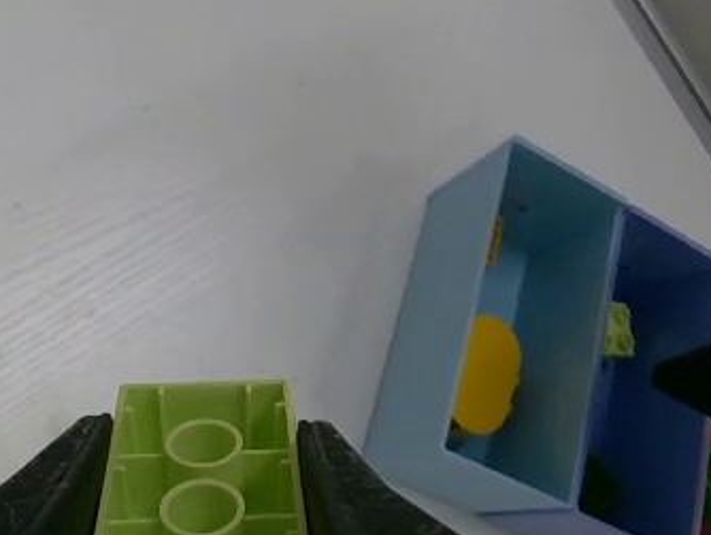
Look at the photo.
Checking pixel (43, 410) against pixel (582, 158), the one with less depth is pixel (43, 410).
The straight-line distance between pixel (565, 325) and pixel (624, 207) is 7 centimetres.
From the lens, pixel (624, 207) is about 46 centimetres away.
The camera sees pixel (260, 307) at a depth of 42 centimetres.
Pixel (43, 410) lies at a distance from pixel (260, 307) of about 12 centimetres.
